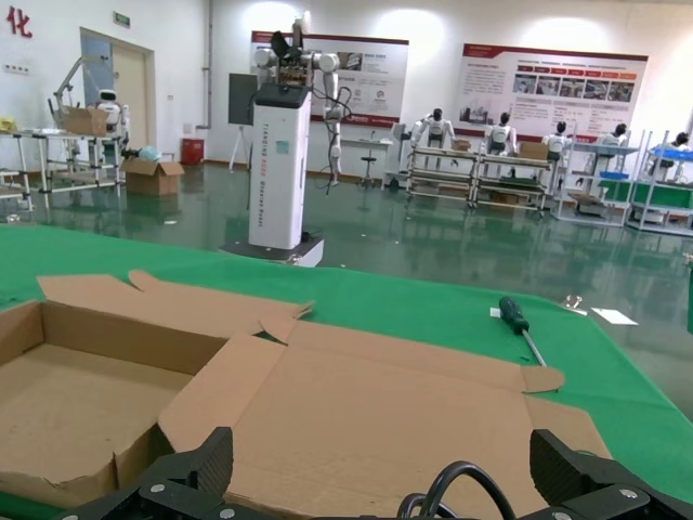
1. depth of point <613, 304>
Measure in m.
It's about 3.03 m away.
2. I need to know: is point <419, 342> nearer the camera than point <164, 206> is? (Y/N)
Y
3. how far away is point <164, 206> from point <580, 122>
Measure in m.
Best guess: 5.64 m.
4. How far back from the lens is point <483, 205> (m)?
I'd say 6.00 m.
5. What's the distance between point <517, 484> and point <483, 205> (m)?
Estimated: 6.03 m.
